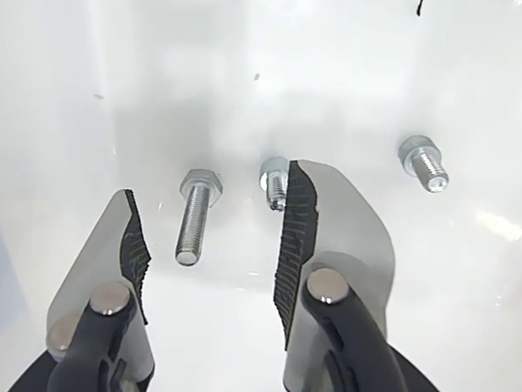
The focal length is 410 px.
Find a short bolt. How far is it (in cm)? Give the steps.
Location: (272, 182)
Edges: (270, 208), (276, 156)
Apparent size = √((276 − 270)² + (208 − 156)²) = 52 px
Actual size ≈ 1.9 cm
Depth = focal length × actual size ÷ apparent size = 410 × 1.9 ÷ 52 = 15.0 cm
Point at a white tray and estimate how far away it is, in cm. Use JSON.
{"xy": [5, 48], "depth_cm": 12.8}
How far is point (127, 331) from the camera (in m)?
0.08
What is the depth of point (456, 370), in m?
0.21
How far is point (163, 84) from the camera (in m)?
0.13
